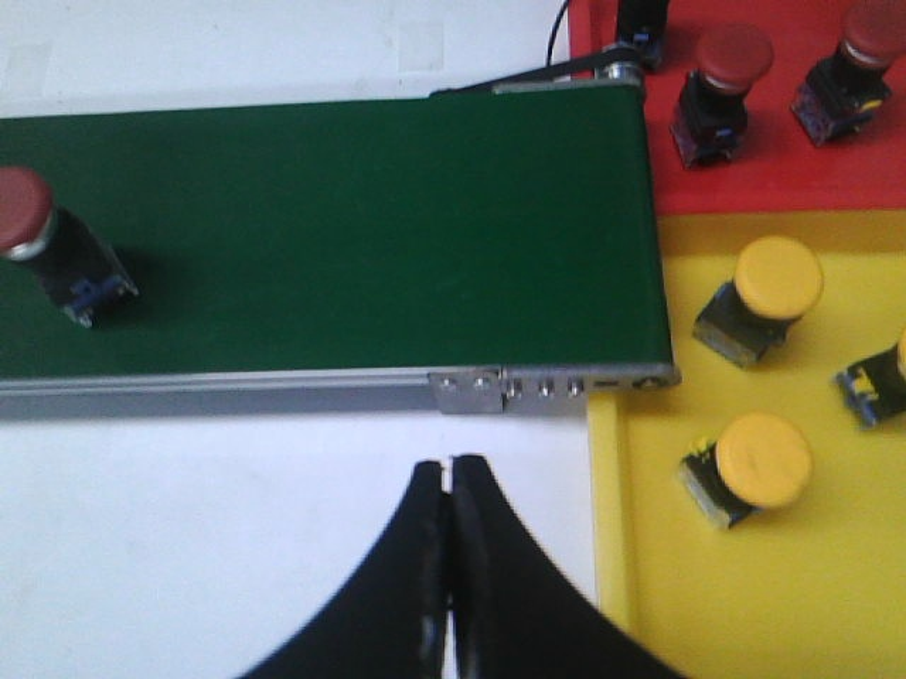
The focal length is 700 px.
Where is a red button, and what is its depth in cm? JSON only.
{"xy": [26, 197], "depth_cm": 28.3}
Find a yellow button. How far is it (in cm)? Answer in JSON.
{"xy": [779, 279], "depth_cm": 31.1}
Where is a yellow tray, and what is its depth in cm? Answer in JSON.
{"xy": [794, 593], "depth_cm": 33.4}
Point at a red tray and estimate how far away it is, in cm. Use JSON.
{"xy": [779, 173], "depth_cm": 41.3}
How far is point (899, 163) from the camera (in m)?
0.410
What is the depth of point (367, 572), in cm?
7.9
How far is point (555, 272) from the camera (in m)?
0.330
